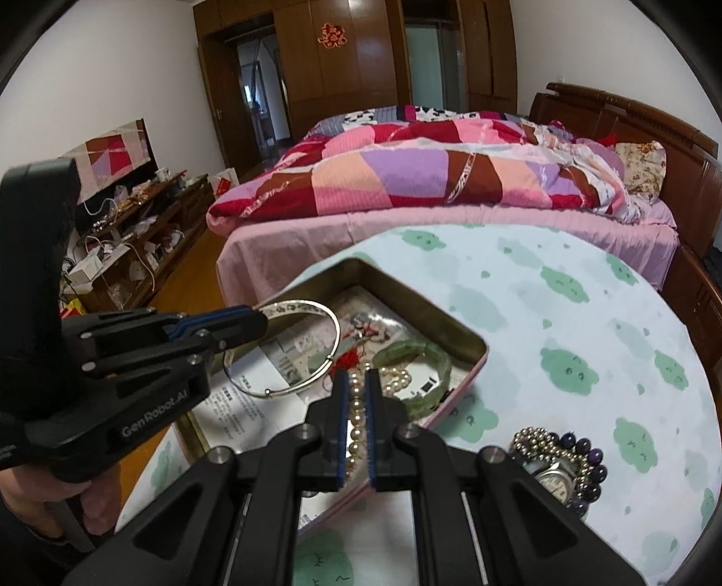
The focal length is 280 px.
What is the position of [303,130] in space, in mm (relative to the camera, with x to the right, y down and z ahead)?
(-568, -2041, 2667)

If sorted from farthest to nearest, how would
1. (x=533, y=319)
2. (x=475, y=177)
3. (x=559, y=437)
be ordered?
(x=475, y=177) → (x=533, y=319) → (x=559, y=437)

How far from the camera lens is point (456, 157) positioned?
712mm

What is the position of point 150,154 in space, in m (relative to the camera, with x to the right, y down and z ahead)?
(-1.540, -1.170, 1.437)

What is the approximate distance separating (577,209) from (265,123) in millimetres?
4481

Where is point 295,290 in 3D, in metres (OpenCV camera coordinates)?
(-0.047, -0.014, 0.227)

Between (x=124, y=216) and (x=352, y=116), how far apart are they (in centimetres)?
156.7

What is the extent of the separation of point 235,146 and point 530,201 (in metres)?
3.467

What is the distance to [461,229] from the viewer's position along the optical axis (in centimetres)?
34.9

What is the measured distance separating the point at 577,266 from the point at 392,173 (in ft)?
1.890

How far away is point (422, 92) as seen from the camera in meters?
2.778

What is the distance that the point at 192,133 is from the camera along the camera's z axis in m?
2.049

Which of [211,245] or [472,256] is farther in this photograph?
[211,245]

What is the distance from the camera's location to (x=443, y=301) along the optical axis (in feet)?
0.873

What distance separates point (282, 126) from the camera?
3.854 meters

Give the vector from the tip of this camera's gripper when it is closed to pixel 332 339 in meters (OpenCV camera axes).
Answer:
(-0.019, -0.009, 0.111)

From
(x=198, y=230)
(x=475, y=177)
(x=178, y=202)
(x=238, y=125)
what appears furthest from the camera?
(x=238, y=125)

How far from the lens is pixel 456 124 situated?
0.871 metres

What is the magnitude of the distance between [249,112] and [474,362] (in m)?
4.318

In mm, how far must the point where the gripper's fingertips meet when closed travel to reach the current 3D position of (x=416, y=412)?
71

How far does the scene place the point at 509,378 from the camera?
0.646ft

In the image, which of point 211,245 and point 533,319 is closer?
point 533,319

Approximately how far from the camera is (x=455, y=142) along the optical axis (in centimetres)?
84.4

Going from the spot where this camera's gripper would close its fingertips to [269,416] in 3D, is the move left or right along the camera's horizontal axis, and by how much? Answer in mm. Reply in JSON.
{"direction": "left", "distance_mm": 63}

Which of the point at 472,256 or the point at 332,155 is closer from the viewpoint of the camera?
the point at 472,256

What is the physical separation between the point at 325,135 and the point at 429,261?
4.681 feet

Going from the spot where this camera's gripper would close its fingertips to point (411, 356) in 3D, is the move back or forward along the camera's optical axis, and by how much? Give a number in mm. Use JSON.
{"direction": "forward", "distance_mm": 93}
